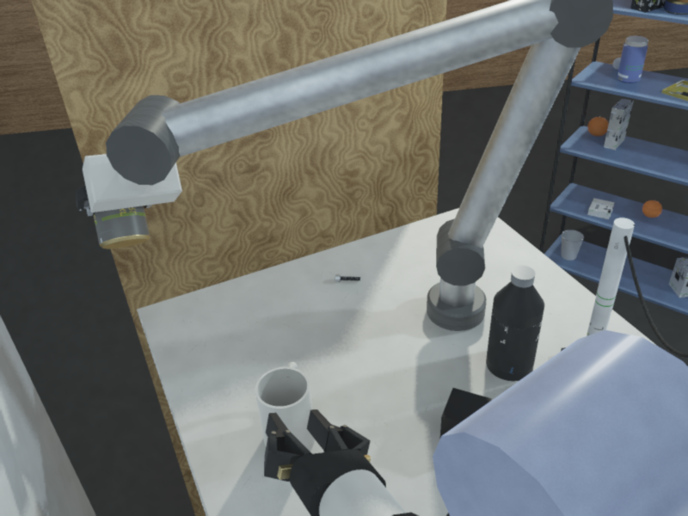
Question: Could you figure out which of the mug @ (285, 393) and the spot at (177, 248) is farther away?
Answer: The spot at (177, 248), by depth.

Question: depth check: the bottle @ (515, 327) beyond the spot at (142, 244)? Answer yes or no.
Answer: no

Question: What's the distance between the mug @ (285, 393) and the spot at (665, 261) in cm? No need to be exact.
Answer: Around 223 centimeters.

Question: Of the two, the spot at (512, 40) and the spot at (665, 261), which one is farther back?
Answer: The spot at (665, 261) sits farther back.

